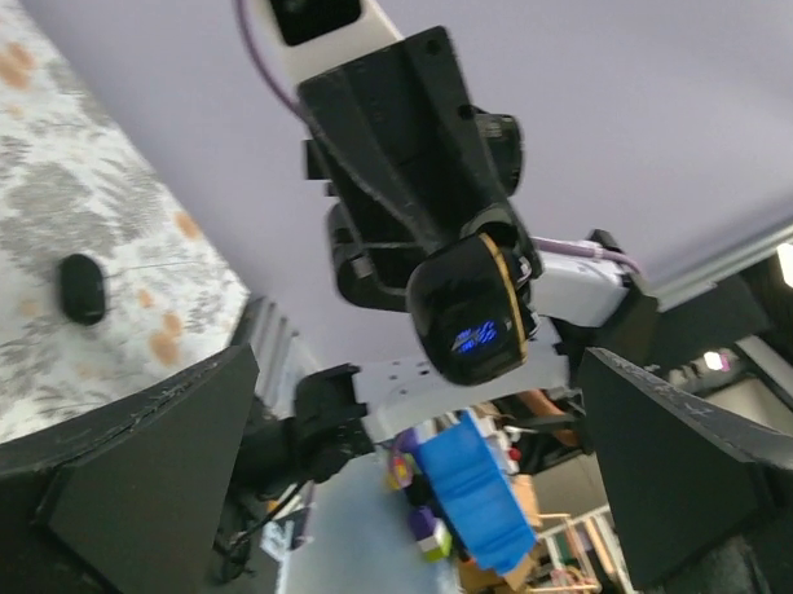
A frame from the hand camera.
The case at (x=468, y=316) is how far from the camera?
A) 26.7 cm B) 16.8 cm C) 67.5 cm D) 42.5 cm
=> B)
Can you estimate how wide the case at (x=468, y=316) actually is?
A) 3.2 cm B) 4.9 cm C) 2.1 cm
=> A)
